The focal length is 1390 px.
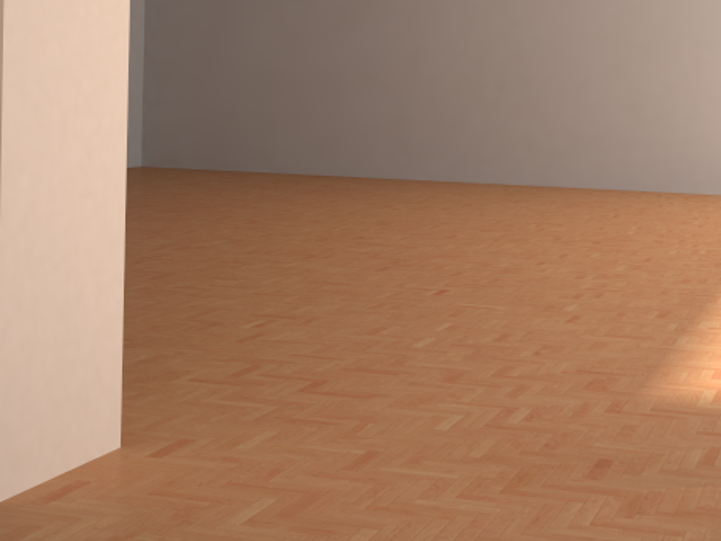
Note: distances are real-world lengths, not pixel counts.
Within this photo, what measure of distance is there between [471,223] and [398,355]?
648 cm

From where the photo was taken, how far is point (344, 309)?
731 cm

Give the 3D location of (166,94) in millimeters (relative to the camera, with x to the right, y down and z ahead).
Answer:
(-2750, -2504, 19826)

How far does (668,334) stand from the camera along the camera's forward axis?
266 inches

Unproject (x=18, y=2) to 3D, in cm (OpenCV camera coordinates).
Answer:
(-91, -72, 373)

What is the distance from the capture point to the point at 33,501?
12.7ft

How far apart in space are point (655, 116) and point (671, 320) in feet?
35.3

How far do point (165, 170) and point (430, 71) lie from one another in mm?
3948

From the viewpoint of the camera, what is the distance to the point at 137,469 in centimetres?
419

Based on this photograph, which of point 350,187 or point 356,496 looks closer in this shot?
point 356,496

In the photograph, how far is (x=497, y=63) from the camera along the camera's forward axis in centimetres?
1811

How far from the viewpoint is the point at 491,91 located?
1819 centimetres

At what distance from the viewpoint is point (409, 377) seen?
5617mm

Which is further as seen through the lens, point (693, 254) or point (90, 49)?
point (693, 254)

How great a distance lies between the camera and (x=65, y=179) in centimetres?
402

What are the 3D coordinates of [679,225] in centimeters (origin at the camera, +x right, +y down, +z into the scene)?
(298, -42, 1286)

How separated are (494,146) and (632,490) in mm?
14411

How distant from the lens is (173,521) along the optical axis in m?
3.71

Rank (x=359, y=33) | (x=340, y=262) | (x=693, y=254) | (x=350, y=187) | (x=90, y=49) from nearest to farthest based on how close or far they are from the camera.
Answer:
(x=90, y=49)
(x=340, y=262)
(x=693, y=254)
(x=350, y=187)
(x=359, y=33)

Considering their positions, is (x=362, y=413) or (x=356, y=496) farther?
(x=362, y=413)

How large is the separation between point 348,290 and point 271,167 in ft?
37.9

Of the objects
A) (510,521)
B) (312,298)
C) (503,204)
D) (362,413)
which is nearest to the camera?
(510,521)

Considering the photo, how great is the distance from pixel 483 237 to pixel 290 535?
7.77 m
